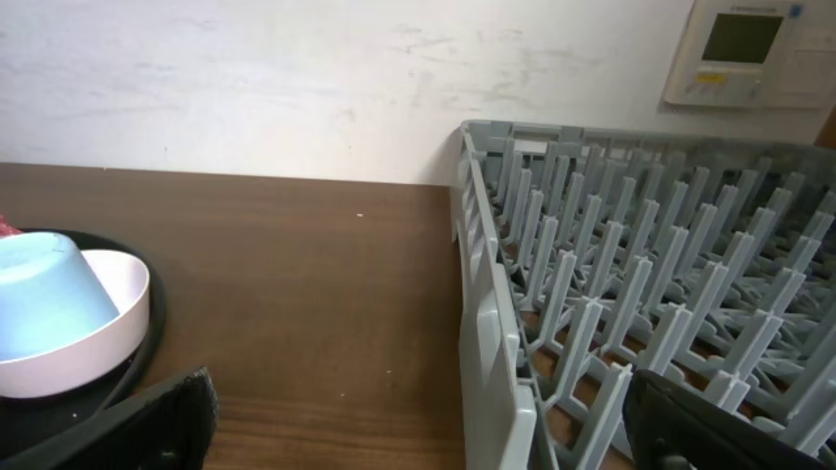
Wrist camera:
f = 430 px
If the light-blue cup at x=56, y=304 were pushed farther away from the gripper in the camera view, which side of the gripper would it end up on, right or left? left
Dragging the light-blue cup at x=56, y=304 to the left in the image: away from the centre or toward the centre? away from the centre
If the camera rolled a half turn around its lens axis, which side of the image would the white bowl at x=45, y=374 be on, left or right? right
